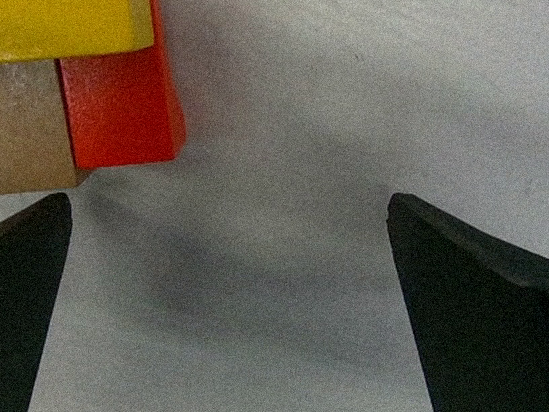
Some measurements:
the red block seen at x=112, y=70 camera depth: 12.7 cm
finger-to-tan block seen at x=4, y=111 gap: 6.3 cm
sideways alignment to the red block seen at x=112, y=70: 2.9 cm to the left
